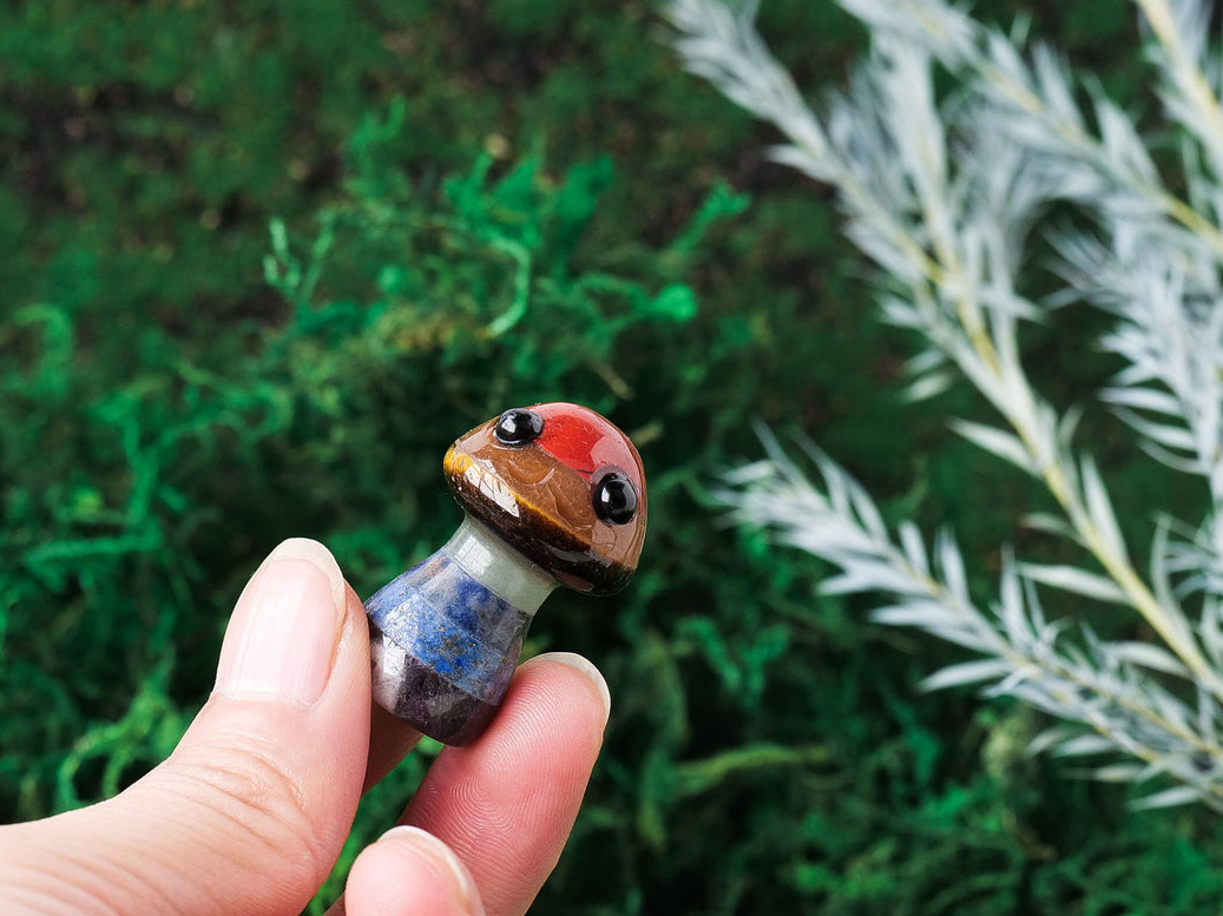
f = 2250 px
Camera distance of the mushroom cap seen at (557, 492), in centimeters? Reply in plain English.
Looking through the camera, the mushroom cap seen at (557, 492) is about 20.8 centimeters away.

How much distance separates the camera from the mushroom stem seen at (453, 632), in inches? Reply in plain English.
The mushroom stem seen at (453, 632) sits 8.4 inches from the camera.

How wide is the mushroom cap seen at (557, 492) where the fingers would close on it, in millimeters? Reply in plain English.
From the image, the width of the mushroom cap seen at (557, 492) is estimated at 19 millimeters.

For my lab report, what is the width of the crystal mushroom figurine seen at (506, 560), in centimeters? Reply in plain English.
A gripper closing on the crystal mushroom figurine seen at (506, 560) needs an opening of about 2.0 centimeters.

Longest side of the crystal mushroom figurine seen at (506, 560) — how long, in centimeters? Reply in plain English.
Along its longest axis, the crystal mushroom figurine seen at (506, 560) measures 3.4 centimeters.

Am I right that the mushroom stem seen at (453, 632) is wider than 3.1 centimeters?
nope

